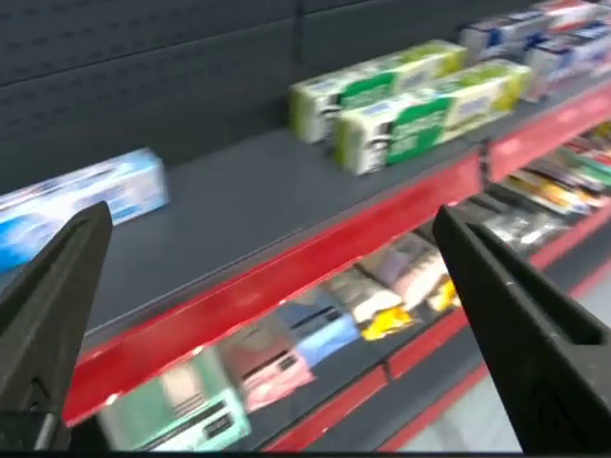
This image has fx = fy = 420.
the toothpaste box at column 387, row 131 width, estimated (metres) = 0.057
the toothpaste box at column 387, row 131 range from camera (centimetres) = 36.6
